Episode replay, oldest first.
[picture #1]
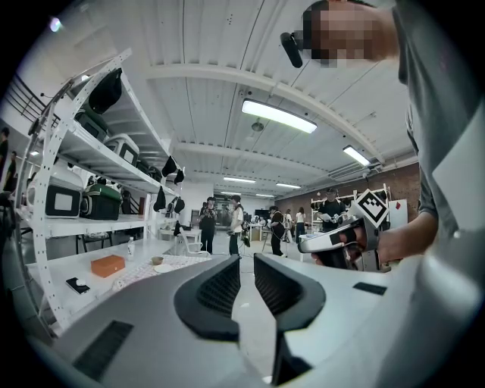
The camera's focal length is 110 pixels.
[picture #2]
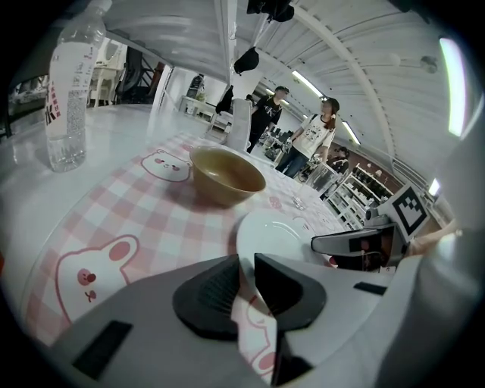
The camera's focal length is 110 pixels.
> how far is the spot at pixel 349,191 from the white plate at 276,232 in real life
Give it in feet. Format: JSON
{"result_ft": 16.2}
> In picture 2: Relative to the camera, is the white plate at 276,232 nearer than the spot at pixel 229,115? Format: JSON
{"result": true}
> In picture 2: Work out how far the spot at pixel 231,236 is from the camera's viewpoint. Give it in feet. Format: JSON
{"result_ft": 0.4}
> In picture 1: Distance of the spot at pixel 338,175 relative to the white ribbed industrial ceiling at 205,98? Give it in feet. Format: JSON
{"result_ft": 14.8}
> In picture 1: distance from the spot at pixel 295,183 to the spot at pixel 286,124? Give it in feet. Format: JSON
{"result_ft": 11.1}
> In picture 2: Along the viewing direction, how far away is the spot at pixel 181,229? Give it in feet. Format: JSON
{"result_ft": 0.4}
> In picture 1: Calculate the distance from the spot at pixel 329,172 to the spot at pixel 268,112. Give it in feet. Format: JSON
{"result_ft": 12.1}
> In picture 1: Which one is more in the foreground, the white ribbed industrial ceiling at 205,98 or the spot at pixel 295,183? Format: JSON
{"result": "white ribbed industrial ceiling at 205,98"}
